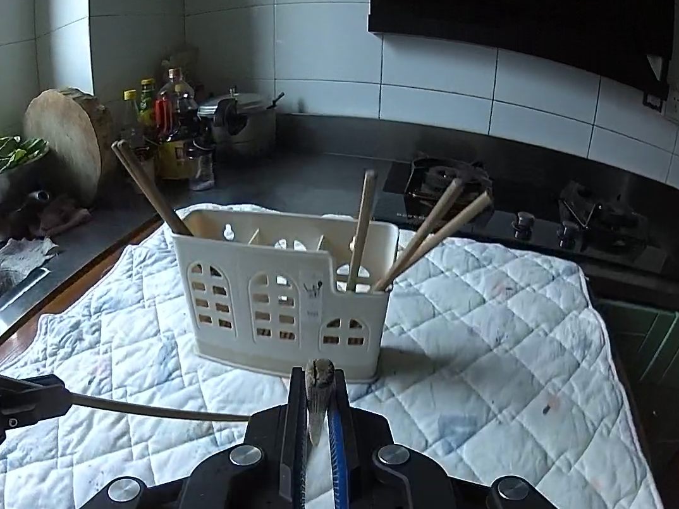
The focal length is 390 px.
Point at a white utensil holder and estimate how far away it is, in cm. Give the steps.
Position in the image: (265, 279)
Edge pixels: (183, 286), (387, 303)
Size in pixels = sqrt((387 - 183)^2 + (303 - 286)^2) = 205 px
True size ≈ 18.3 cm
Depth = focal length * true size / size in pixels = 390 * 18.3 / 205 = 34.8 cm
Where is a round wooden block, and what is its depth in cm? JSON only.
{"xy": [68, 119], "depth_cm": 67.5}
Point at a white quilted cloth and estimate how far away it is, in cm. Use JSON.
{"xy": [497, 373], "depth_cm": 37.3}
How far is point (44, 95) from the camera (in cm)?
67.2
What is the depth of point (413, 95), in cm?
99.9
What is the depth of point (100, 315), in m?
0.46
